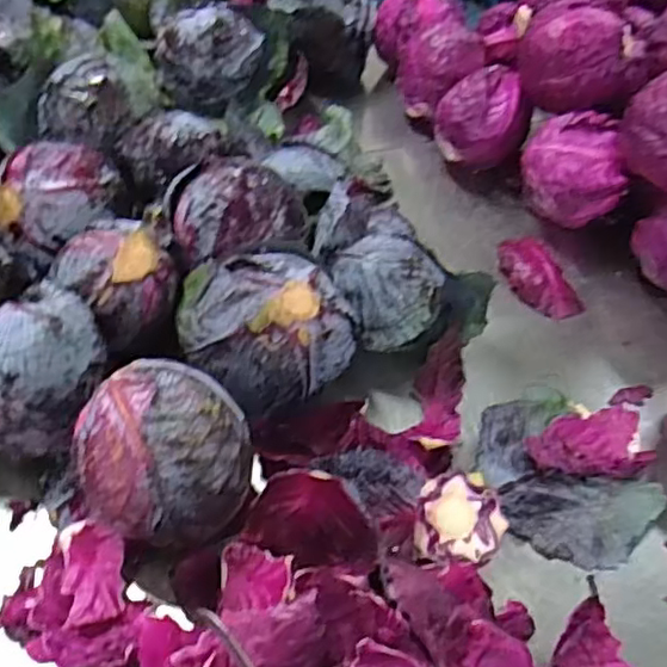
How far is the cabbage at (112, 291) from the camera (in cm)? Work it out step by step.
Endpoints: (71, 238), (155, 339)
True span ≈ 11.3 cm
Span in the image = √((155 − 71)² + (339 − 238)²) = 131 px
Focal length ≈ 730 px
Distance from the camera = focal length × true span / span in the image = 730 × 11.3 / 131 = 63.0 cm
